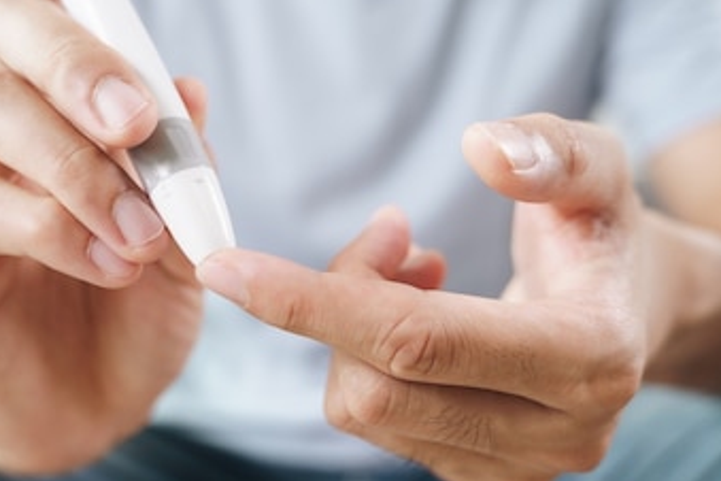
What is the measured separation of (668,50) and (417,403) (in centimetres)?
38

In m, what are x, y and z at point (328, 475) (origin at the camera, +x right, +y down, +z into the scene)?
(-0.02, 0.11, 0.55)

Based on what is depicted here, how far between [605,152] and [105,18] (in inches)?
5.5

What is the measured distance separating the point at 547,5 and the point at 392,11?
0.08m

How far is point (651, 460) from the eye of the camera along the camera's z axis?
51 centimetres

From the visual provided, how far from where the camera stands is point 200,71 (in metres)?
0.56

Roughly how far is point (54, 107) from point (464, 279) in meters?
0.21

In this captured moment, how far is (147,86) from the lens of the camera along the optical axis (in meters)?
0.30

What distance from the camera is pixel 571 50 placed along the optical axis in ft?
1.89

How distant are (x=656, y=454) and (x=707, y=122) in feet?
0.62

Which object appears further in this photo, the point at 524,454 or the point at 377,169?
the point at 377,169

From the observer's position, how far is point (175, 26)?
564 mm

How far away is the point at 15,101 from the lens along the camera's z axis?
307mm

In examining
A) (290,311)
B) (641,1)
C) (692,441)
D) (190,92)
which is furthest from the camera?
(641,1)

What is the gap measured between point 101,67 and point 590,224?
14 centimetres

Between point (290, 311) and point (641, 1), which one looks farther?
point (641, 1)

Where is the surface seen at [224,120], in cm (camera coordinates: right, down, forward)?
(-7, -6, 56)

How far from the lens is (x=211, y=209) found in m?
0.28

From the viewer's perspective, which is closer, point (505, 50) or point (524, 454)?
point (524, 454)

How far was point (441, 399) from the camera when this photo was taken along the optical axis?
0.31 m

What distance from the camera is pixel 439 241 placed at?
520mm

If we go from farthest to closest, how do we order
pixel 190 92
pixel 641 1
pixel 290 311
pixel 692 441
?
pixel 641 1, pixel 692 441, pixel 190 92, pixel 290 311

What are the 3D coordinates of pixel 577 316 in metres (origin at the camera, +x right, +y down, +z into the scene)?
(0.06, 0.02, 0.31)
